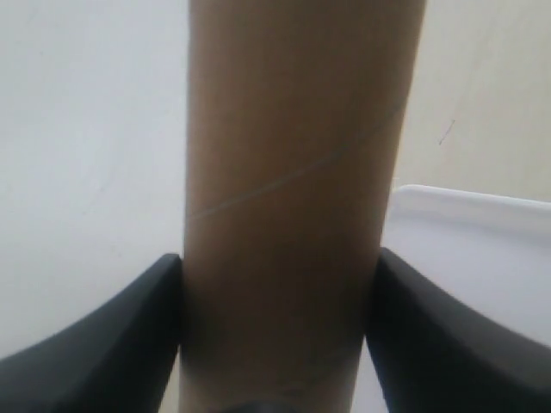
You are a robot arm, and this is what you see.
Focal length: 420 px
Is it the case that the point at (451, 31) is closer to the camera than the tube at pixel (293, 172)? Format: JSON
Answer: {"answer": false}
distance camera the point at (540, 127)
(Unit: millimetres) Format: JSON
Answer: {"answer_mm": 276}
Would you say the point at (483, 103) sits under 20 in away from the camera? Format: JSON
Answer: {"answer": true}
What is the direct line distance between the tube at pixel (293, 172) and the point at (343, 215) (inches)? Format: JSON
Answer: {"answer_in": 0.6}
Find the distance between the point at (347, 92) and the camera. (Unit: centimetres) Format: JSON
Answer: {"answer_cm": 8.1}
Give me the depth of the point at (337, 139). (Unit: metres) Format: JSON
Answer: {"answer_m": 0.083}
